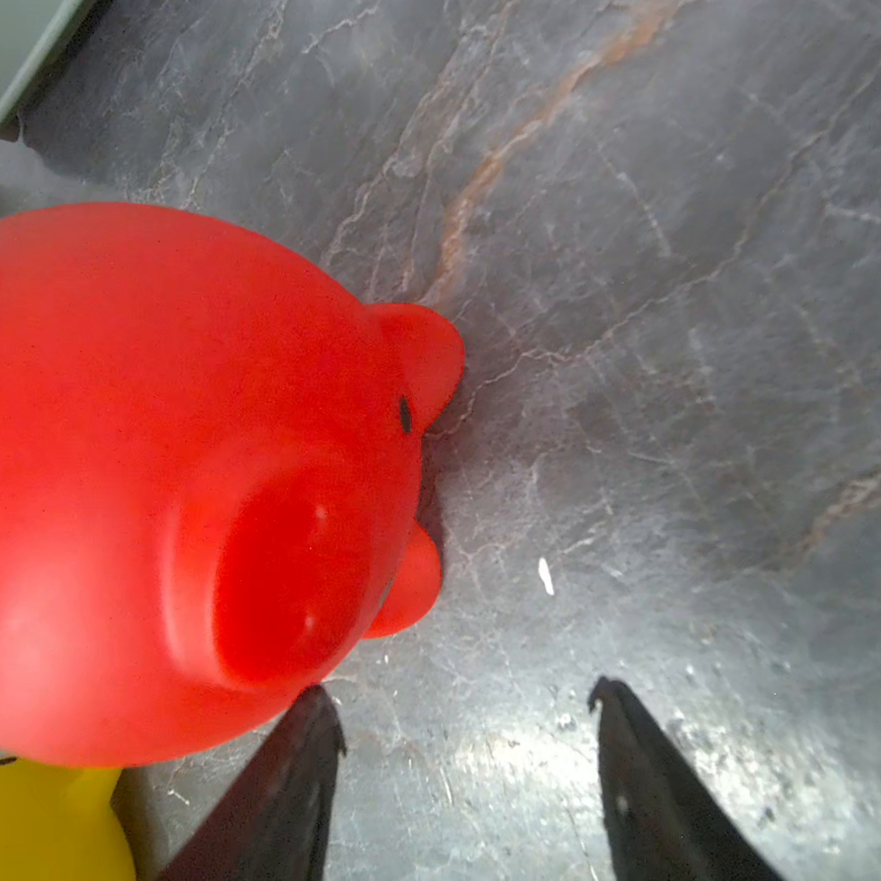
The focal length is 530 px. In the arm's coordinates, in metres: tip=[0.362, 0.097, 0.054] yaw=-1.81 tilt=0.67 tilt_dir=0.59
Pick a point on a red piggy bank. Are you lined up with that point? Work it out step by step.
Red piggy bank: at (152, 412)
Where the gripper would land, going straight down: (555, 616)
Error right in the picture ≈ -0.031 m
Error up in the picture ≈ 0.050 m
Picture right, in the arm's axes = (cos(yaw), sin(yaw)) = (cos(-1.81), sin(-1.81)) = (-0.237, -0.972)
Picture up, in the arm's axes = (-sin(yaw), cos(yaw)) = (0.972, -0.237)
Move = error right * picture right + error up * picture up = -0.031 * (-0.237, -0.972) + 0.050 * (0.972, -0.237) = (0.056, 0.018) m
Target = tip + move = (0.362, 0.097) + (0.056, 0.018) = (0.418, 0.115) m
Distance to move = sqrt(0.056^2 + 0.018^2) = 0.059 m
Lined up (within 0.02 m)? 0.059 >= 0.02, so no
